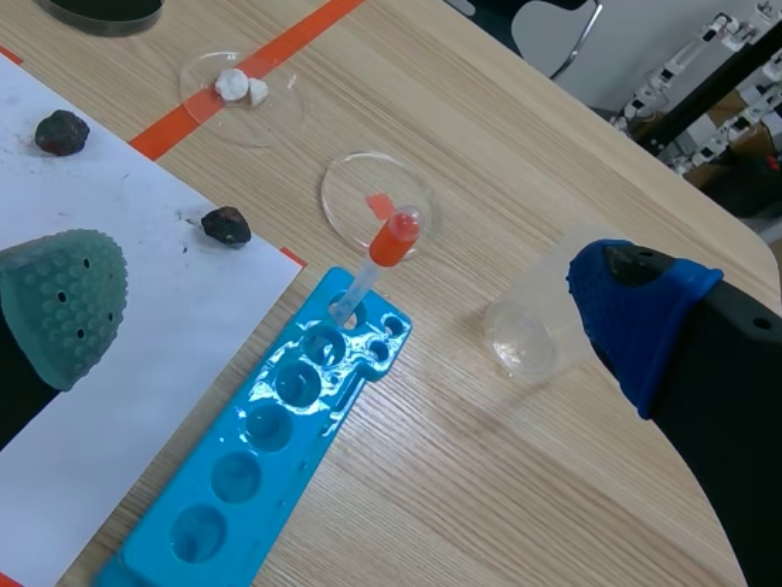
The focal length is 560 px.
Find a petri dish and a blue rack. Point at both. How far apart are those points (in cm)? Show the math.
Petri dish: at (366, 183), depth ≈ 41.0 cm
Blue rack: at (211, 529), depth ≈ 19.8 cm
Difference in the image plane ≈ 15.3 cm
Depth difference = 41.0 − 19.8 = 21.2 cm
Straight-line distance = √(difference in the image plane² + depth difference²) = √(15.3² + 21.2²) = 26.1 cm
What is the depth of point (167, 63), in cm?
39.0
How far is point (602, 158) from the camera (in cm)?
56.5
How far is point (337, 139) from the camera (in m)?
0.422
